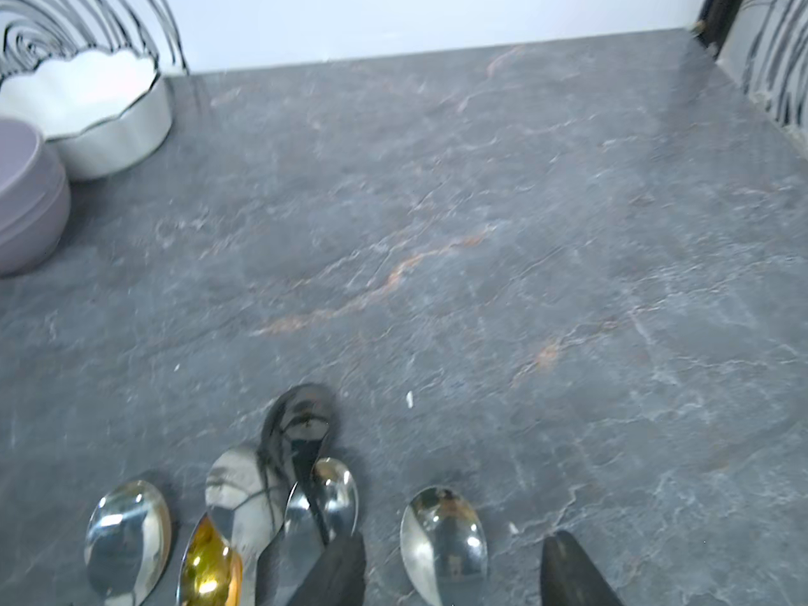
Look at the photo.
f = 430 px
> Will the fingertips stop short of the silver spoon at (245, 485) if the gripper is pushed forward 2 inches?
Yes
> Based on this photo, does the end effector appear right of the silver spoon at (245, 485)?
Yes
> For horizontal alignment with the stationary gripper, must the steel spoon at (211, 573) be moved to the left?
No
